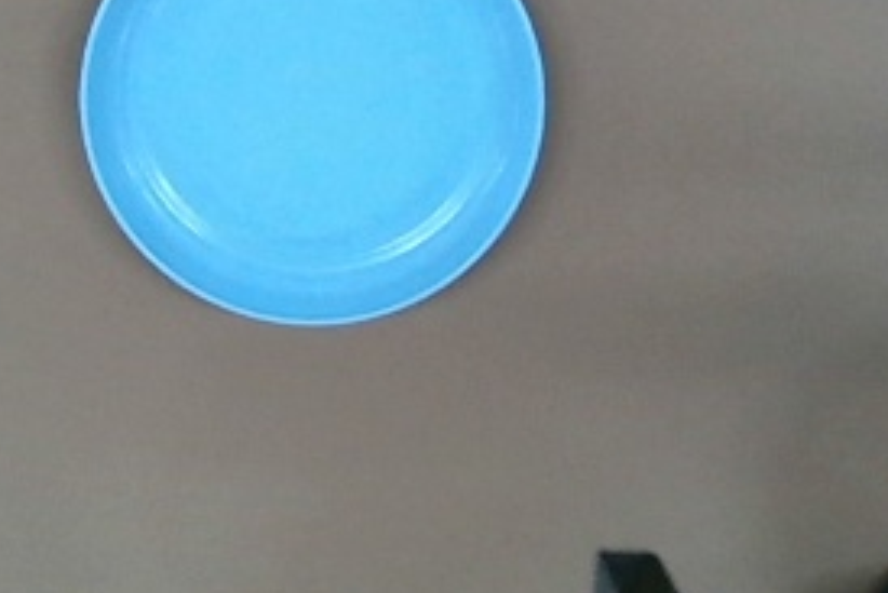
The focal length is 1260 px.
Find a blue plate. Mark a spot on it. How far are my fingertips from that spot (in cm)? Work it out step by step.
Where the fingertips would meet: pixel (236, 581), depth: about 16.4 cm
Blue plate: pixel (315, 56), depth: about 55.4 cm
Forward = object depth - fingertip depth = 55.4 - 16.4 = 39.0 cm
Right of the fingertips: about 0.9 cm
Down from the fingertips: about -9.0 cm
Total distance = sqrt(forward^2 + right^2 + down^2) = sqrt(39.0^2 + 0.9^2 + (-9.0)^2) = 40.0 cm
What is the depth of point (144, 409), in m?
0.606
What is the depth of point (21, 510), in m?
0.622
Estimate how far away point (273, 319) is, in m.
0.574
